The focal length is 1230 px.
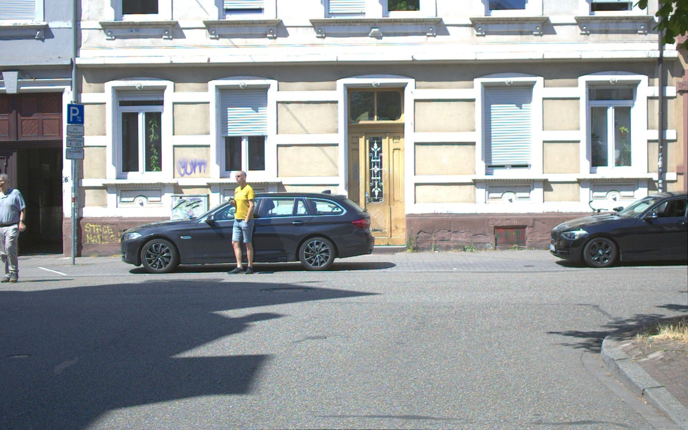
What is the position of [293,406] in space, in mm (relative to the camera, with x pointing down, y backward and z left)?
(1377, -8703, 344)

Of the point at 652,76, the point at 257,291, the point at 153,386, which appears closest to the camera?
the point at 153,386

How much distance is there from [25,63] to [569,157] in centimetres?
1247

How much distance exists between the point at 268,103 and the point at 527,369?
60.4 ft

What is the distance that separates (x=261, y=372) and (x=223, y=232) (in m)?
12.8

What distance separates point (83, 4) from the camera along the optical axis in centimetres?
2787

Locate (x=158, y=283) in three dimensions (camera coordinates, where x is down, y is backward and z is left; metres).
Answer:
(1.15, -19.54, 2.92)

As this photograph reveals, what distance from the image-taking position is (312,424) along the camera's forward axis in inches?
319

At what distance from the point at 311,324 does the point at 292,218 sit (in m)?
9.41

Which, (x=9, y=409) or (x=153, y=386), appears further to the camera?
(x=153, y=386)

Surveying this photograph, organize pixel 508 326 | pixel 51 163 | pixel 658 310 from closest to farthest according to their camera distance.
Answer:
pixel 508 326
pixel 658 310
pixel 51 163

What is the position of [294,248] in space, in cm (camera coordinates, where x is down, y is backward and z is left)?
(70, -2301, 88)

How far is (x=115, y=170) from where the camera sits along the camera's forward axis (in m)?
28.0

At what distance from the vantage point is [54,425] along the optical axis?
320 inches

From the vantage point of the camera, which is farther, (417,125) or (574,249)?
(417,125)

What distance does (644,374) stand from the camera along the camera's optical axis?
9.44m

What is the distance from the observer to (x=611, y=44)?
90.5 ft

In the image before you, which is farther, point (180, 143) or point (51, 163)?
point (51, 163)

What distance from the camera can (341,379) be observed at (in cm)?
986

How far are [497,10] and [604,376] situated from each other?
18.7 metres

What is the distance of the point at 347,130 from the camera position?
2781 cm

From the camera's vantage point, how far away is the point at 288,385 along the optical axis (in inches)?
372

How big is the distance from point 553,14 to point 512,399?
19.8m
